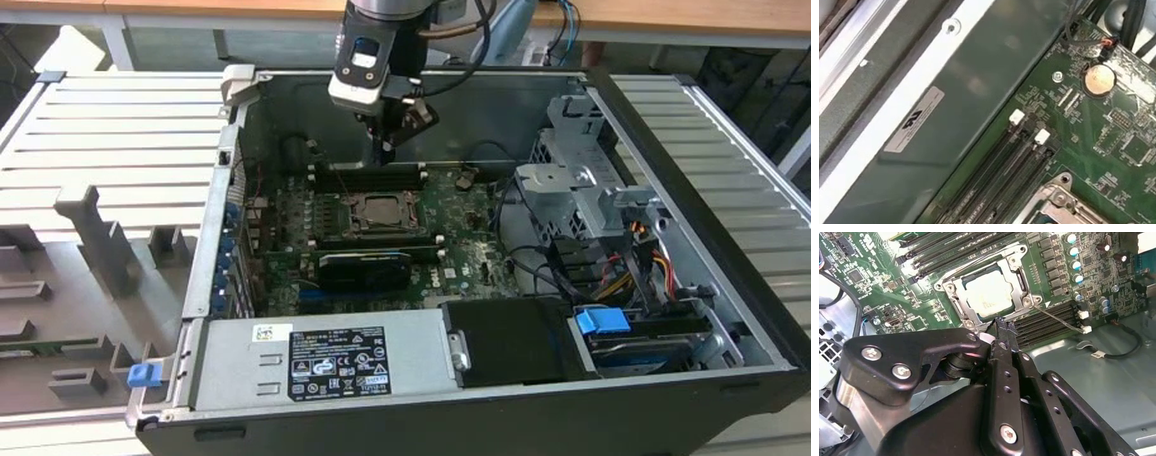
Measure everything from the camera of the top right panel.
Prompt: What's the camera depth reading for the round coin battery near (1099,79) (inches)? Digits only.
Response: 9.4

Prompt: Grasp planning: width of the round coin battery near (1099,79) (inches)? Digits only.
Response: 0.9

